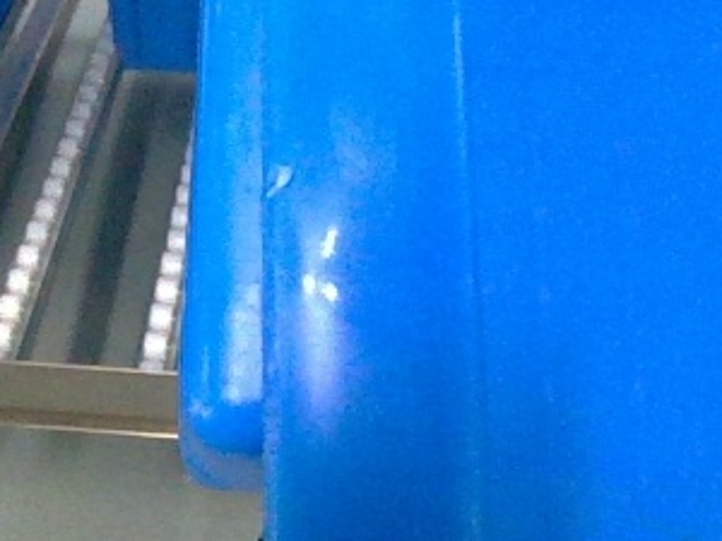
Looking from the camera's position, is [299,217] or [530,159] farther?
[530,159]

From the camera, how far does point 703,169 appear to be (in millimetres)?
251

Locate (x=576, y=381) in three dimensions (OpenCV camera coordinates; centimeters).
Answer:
(4.9, 2.6, 22.7)

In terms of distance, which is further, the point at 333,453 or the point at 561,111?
the point at 561,111

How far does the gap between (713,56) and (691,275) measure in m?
0.061

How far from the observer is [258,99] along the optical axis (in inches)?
2.87

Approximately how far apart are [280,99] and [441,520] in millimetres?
31

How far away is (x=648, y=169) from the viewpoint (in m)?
0.250

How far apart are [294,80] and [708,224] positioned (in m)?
0.196

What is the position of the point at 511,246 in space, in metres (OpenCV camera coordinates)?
(0.035, -0.005, 0.237)

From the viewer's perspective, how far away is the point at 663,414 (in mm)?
227

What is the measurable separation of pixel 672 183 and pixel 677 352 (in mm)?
43

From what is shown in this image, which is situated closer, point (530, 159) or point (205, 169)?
point (205, 169)

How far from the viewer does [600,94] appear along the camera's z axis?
0.836 ft

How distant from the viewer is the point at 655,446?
0.733ft

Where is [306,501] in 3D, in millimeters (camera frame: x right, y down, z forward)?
(-4, 15, 62)

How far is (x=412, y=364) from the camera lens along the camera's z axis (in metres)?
0.065

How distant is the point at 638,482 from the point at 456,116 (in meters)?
0.168

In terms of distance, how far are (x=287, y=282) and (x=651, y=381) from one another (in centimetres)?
18.0

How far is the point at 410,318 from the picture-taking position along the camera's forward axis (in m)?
0.066

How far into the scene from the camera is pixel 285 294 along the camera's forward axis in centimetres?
6.6
